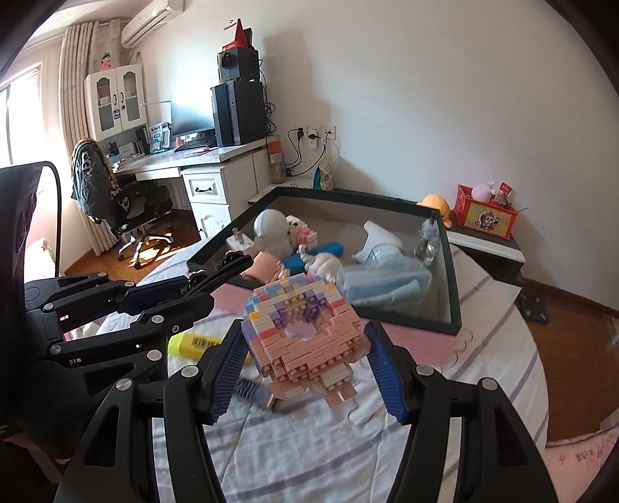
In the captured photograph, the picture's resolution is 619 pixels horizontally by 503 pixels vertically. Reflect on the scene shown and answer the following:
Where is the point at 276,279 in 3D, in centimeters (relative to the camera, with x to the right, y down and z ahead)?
(-3.0, 1.5, 25.1)

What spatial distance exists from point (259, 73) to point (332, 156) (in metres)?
0.689

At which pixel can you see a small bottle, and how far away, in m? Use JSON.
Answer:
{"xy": [425, 236], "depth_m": 0.294}

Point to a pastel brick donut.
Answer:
(305,329)

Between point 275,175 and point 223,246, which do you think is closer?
point 223,246

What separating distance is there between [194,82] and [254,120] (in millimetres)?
817

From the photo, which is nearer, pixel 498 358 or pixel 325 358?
pixel 325 358

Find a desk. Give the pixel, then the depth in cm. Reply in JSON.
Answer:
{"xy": [209, 170], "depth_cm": 102.1}

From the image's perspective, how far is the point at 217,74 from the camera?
119.4 centimetres

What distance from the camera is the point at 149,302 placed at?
0.131m

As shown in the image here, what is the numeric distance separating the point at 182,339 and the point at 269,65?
5.063 feet

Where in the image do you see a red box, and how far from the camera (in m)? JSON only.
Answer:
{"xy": [485, 216], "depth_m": 0.925}

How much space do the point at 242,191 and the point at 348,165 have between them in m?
0.625

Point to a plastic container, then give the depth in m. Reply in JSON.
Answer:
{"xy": [387, 282], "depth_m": 0.210}

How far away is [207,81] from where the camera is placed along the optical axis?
1.105 m

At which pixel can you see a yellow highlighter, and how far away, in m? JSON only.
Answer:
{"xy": [193, 342], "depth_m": 0.210}

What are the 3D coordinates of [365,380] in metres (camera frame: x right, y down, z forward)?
(0.053, 0.102, 0.189)

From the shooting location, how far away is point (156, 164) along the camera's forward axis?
1145 mm

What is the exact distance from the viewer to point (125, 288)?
120 mm

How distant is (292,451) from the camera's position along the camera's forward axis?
0.465 feet

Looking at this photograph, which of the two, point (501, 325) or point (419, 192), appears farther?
point (419, 192)

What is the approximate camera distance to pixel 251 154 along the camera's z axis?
3.818 feet

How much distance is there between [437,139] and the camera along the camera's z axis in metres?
0.999
